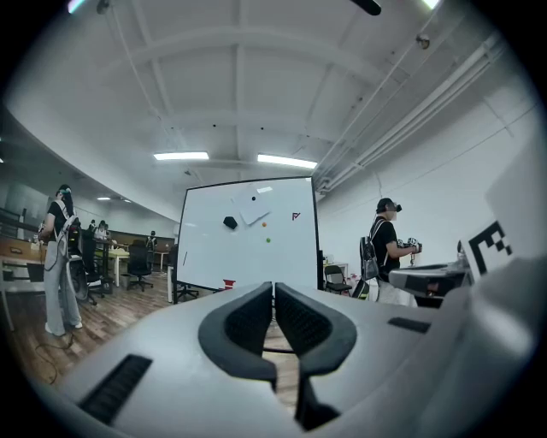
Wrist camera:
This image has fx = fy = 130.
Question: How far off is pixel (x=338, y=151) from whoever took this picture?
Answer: As far as I can tell, pixel (x=338, y=151) is 9.8 ft from the camera.

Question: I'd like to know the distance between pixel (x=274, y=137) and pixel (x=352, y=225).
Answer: The real-world distance between pixel (x=274, y=137) and pixel (x=352, y=225) is approximately 9.9 ft.

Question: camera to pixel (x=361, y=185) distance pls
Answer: The depth of pixel (x=361, y=185) is 9.4 ft.

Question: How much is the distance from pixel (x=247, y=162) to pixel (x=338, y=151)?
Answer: As the crow flies, pixel (x=247, y=162) to pixel (x=338, y=151) is 8.3 ft.

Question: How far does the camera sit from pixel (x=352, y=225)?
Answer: From the viewpoint of this photo, pixel (x=352, y=225) is 10.2 ft away.

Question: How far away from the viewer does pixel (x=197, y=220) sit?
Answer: As far as I can tell, pixel (x=197, y=220) is 3.5 ft from the camera.

